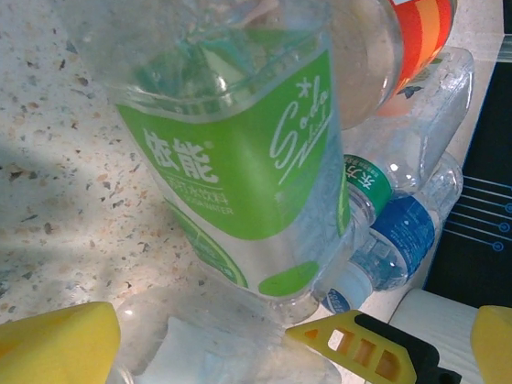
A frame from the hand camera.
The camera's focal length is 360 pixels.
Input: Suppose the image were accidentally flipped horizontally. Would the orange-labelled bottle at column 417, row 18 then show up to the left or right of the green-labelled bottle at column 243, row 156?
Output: left
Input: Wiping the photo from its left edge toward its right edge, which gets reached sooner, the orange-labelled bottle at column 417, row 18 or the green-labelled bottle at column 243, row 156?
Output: the green-labelled bottle
